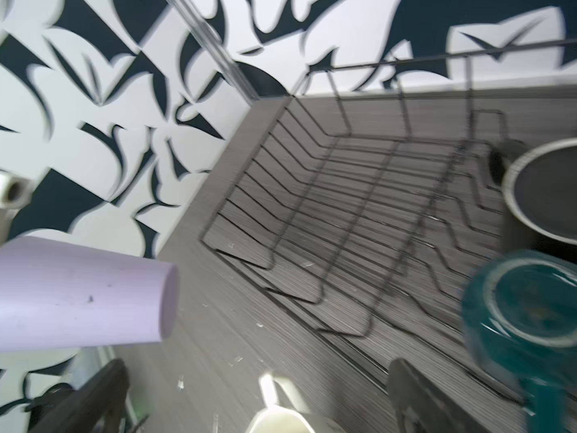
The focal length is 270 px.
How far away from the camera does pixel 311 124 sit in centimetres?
59.7

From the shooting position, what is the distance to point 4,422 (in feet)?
1.199

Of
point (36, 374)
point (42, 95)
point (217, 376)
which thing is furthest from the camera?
point (36, 374)

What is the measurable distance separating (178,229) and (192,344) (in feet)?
0.959

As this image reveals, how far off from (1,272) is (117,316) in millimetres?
91

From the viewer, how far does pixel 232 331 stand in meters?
0.451

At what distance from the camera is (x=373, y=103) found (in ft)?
1.750

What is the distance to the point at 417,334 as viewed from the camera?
323mm

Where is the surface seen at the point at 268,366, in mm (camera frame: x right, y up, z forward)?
(-30, -200, 392)

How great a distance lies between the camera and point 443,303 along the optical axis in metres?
0.325

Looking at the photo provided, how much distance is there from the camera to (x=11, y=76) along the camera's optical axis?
45.7 cm

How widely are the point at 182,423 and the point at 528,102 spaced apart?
2.124 feet

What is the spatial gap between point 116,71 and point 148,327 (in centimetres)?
58.9

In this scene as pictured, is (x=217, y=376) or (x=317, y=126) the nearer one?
(x=217, y=376)

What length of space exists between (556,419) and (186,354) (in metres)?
0.466

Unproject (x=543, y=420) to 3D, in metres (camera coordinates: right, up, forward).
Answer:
(0.152, -0.115, 0.183)

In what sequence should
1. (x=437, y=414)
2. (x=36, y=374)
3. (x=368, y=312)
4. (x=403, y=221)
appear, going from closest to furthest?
(x=437, y=414) → (x=368, y=312) → (x=403, y=221) → (x=36, y=374)

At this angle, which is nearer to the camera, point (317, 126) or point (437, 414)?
point (437, 414)

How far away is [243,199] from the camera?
59.7 cm

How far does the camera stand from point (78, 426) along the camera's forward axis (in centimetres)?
6.3

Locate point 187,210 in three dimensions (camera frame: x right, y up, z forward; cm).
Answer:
(-26.7, 1.3, 69.3)

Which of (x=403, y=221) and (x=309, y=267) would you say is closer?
(x=403, y=221)

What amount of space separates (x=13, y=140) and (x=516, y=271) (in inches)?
29.71
